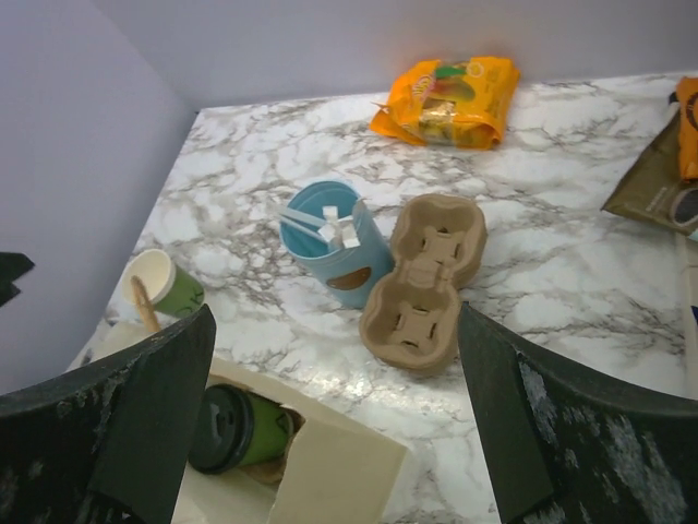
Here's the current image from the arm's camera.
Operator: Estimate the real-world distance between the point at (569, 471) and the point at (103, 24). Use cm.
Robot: 96.8 centimetres.
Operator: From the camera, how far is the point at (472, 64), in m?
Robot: 0.632 metres.
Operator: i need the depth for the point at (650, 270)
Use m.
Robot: 0.493 metres.
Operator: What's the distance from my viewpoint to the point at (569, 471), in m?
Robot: 0.074 metres.
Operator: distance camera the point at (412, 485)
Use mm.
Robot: 482 millimetres.
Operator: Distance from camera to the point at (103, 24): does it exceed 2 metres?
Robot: No.
